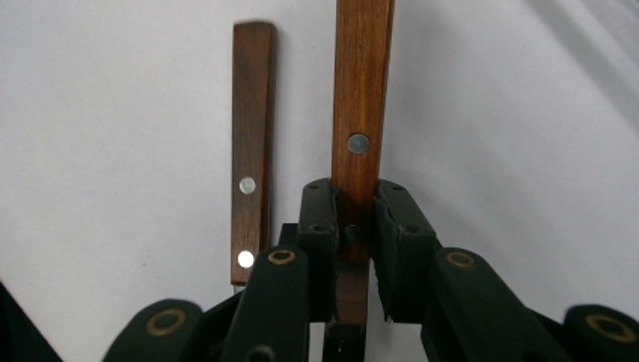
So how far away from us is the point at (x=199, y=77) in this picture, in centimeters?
13.0 centimeters

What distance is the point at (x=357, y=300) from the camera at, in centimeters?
9.0 centimeters

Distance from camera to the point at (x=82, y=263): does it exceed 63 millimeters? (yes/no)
Yes

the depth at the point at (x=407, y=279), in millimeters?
70 millimeters

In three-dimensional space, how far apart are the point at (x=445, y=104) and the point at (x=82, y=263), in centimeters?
15.7 centimeters

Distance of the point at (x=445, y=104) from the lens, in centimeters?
12.4 centimeters

